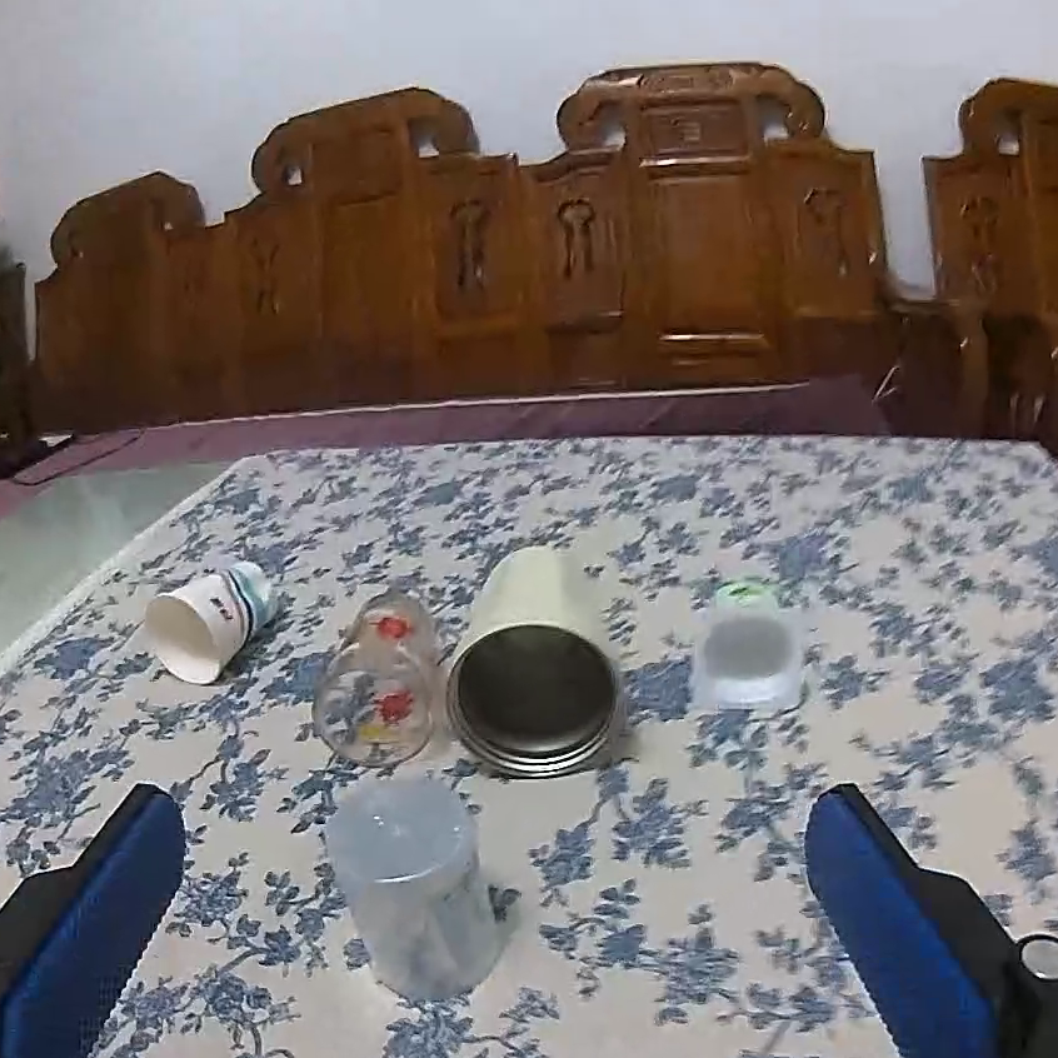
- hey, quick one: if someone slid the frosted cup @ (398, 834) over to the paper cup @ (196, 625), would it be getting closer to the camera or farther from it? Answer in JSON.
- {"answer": "farther"}
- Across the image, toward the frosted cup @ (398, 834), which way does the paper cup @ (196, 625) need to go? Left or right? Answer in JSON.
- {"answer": "right"}
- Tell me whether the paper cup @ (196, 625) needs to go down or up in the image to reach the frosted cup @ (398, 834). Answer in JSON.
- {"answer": "down"}
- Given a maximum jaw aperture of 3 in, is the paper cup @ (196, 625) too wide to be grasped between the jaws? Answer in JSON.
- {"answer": false}
